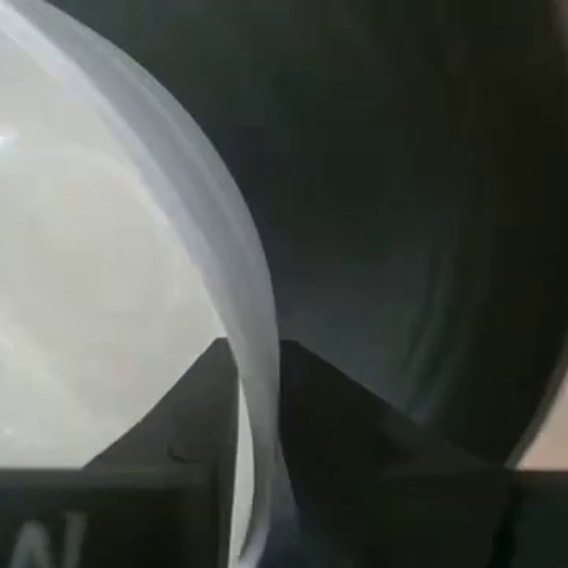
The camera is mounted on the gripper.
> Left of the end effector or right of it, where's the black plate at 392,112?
Right.
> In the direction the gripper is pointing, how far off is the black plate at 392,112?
Approx. 0.026 metres.
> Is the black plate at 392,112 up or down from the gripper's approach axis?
Up.
